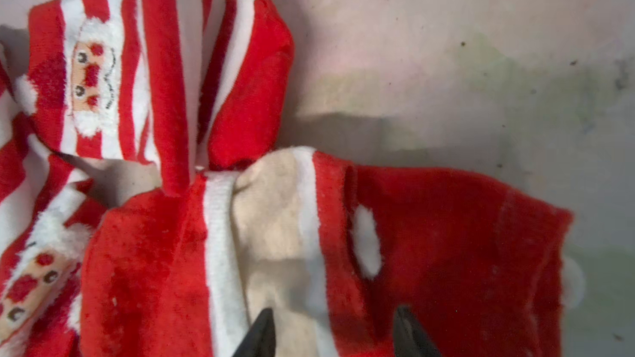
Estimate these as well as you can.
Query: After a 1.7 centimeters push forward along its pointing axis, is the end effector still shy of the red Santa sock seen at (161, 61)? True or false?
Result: True.
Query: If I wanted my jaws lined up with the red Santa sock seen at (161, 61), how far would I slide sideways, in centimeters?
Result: 5.8 centimeters left.
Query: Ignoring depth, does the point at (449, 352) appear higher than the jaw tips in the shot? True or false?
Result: False.
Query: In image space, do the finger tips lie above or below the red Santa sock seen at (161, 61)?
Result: Below.
